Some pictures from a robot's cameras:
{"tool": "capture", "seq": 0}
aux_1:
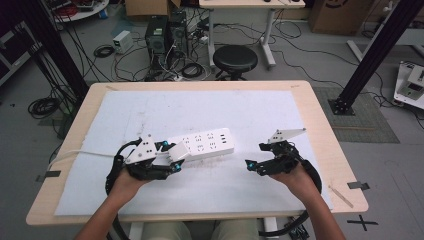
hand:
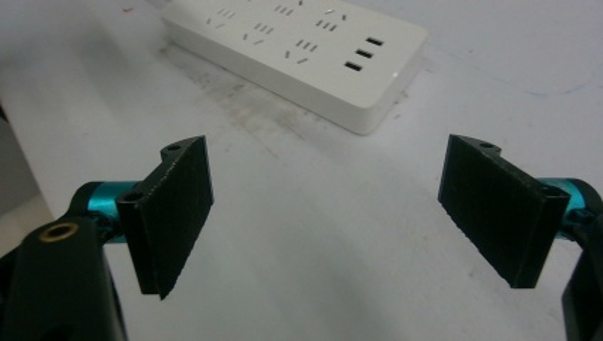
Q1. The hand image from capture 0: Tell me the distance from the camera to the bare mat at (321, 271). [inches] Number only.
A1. 6.9

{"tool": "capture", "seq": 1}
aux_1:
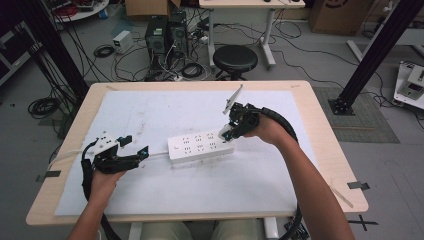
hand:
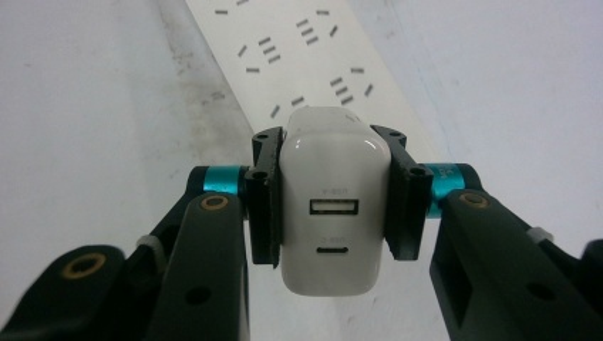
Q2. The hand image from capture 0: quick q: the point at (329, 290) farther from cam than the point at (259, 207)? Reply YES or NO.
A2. NO

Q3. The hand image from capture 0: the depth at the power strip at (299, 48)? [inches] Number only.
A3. 8.8

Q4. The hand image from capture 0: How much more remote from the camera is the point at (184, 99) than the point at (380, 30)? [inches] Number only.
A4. 1.3

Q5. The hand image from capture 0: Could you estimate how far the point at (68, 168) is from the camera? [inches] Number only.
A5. 9.2

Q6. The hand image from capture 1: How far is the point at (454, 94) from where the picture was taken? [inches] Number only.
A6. 8.3

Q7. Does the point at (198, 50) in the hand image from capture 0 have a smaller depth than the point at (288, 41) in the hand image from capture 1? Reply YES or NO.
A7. NO

